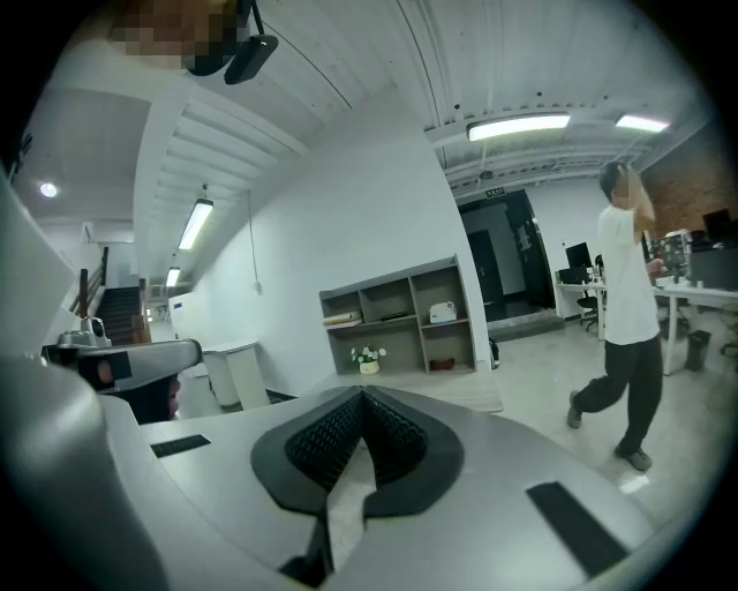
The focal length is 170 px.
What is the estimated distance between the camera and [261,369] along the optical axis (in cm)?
172.6

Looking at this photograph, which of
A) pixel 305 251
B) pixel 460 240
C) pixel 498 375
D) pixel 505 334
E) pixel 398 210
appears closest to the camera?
pixel 460 240

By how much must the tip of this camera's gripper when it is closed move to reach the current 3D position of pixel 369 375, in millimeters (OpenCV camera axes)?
(19, 426, 907)

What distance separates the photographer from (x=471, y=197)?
2641 mm

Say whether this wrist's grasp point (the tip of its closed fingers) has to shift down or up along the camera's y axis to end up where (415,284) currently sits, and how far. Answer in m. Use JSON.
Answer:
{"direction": "up", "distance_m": 0.127}

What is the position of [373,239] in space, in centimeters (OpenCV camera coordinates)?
(3.4, -36.1, 104.4)

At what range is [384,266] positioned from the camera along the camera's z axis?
102.6 centimetres

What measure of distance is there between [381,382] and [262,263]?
1.527m

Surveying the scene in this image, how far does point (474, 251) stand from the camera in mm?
3221

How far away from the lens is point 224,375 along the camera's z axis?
1.543m

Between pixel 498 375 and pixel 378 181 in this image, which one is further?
pixel 498 375

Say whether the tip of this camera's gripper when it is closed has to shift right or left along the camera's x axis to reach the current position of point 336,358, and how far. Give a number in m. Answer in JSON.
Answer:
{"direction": "left", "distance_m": 0.206}

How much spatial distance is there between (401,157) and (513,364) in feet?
8.011

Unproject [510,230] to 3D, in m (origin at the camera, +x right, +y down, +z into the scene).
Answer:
(2.962, -1.402, 2.877)

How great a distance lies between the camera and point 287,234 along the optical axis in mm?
1367

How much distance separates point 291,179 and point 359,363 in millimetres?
1658

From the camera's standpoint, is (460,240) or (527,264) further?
(527,264)

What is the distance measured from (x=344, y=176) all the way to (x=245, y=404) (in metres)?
2.131

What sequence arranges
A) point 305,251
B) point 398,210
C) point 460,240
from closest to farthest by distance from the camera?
point 460,240, point 398,210, point 305,251

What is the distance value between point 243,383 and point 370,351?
4.179 ft

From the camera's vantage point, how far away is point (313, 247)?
1252 millimetres

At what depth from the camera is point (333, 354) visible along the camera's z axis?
112.1 centimetres

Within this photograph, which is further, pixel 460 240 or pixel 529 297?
pixel 529 297

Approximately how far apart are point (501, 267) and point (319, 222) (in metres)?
3.625

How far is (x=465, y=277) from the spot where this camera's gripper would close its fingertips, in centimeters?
91.7

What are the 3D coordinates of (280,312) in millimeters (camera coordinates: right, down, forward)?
(-783, 131, 1471)

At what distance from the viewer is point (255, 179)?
1540 millimetres
